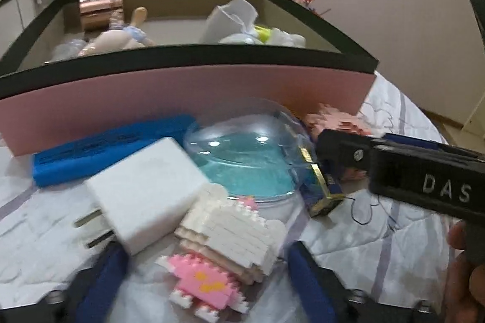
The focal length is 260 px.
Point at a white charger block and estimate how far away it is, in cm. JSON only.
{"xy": [143, 194], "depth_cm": 11.1}
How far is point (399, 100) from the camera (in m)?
0.23
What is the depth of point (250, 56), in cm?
13.4
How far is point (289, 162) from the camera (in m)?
0.14
